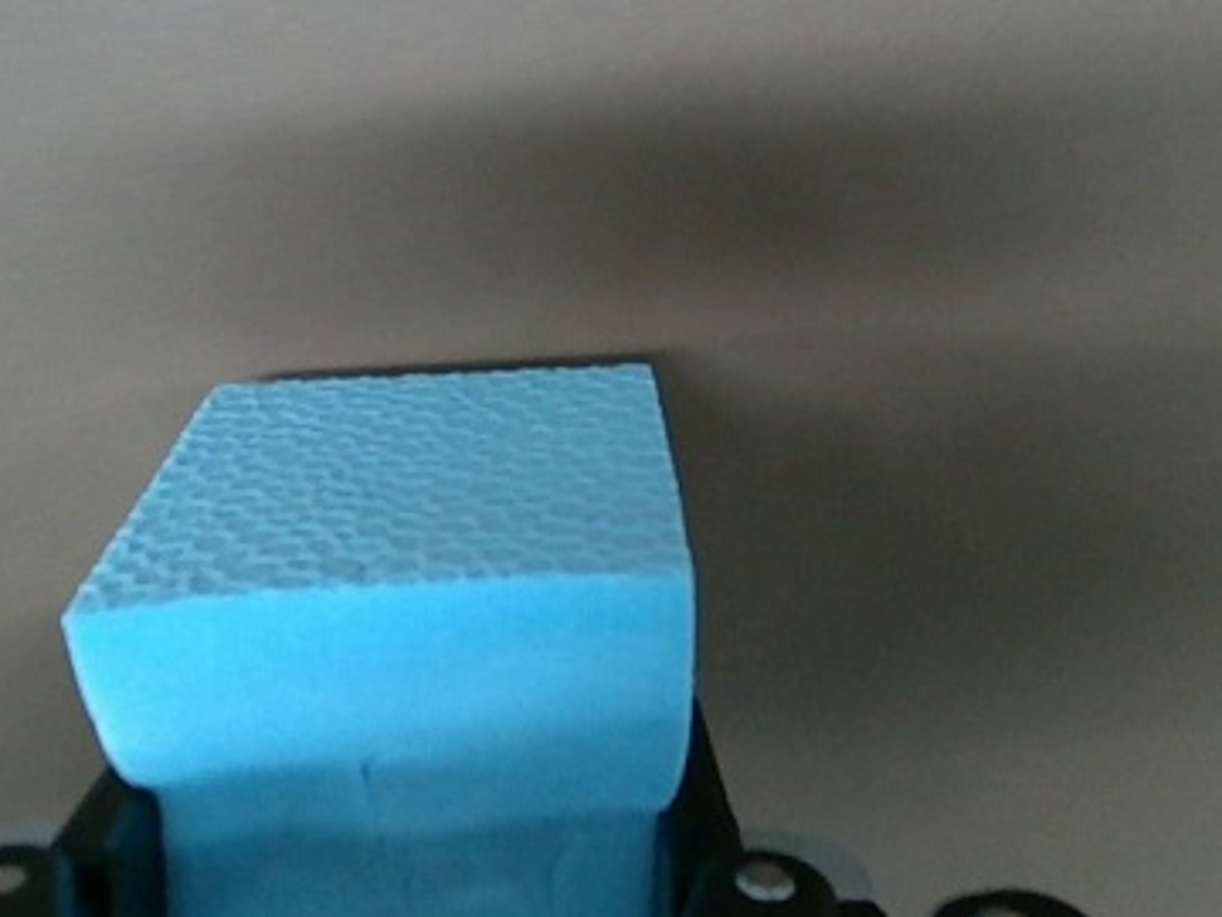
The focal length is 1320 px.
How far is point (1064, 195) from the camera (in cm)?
17.1
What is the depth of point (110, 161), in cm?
16.9
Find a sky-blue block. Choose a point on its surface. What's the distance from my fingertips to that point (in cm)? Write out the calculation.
Where the fingertips would meet: at (423, 760), depth: about 16.4 cm
Sky-blue block: at (378, 636), depth: about 11.8 cm
Ahead = object depth - fingertip depth = 11.8 - 16.4 = -4.6 cm
Right of the fingertips: about -0.1 cm
Down from the fingertips: about -2.9 cm
Total distance = sqrt(ahead^2 + right^2 + down^2) = sqrt((-4.6)^2 + (-0.1)^2 + (-2.9)^2) = 5.4 cm
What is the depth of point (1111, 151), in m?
0.169
